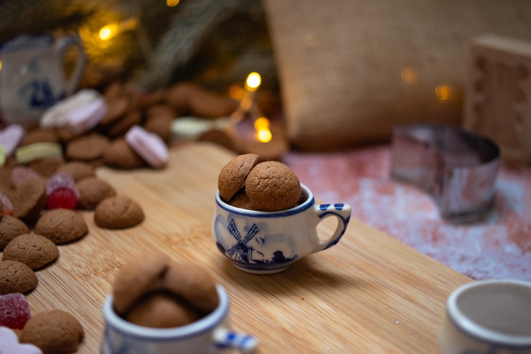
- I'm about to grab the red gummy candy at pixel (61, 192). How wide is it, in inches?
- roughly 0.6 inches
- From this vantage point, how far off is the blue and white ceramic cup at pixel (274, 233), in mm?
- 304 millimetres from the camera.
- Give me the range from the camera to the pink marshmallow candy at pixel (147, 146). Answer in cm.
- 41.4 centimetres from the camera.
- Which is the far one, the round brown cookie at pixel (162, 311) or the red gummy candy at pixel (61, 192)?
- Looks like the red gummy candy.
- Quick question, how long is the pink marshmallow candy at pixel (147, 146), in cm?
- Maybe 2.5 centimetres.
